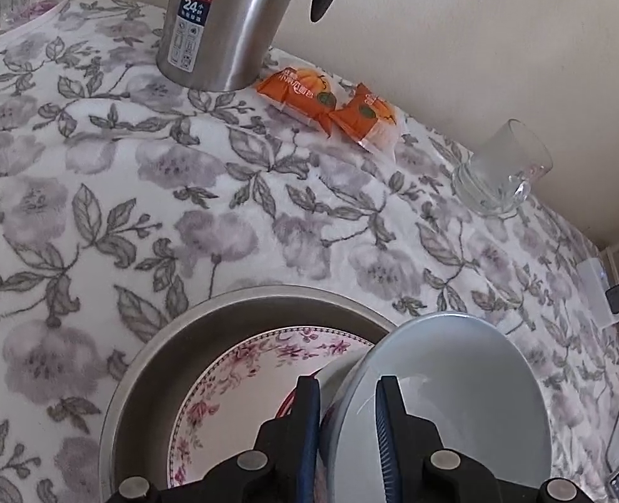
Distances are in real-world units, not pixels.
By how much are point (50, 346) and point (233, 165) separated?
8.36 inches

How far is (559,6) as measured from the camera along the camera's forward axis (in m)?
0.351

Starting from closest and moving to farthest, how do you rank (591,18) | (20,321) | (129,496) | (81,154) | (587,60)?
(129,496) → (20,321) → (81,154) → (591,18) → (587,60)

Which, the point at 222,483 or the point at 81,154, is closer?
the point at 222,483

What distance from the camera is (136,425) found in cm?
16.6

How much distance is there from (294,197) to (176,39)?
213 millimetres

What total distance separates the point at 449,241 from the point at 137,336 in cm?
32.5

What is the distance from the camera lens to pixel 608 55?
1.220 ft

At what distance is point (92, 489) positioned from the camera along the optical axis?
0.175 m

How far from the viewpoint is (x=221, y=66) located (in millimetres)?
366

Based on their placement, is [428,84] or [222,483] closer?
[222,483]

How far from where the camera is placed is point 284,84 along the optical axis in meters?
0.378

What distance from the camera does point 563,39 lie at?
15.19 inches

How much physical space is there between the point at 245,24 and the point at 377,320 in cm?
30.5

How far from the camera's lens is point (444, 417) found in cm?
15.6

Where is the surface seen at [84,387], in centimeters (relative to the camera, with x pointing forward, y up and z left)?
(20.7, -8.3, 14.9)

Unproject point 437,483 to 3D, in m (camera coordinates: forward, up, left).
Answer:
(0.068, -0.050, -0.027)
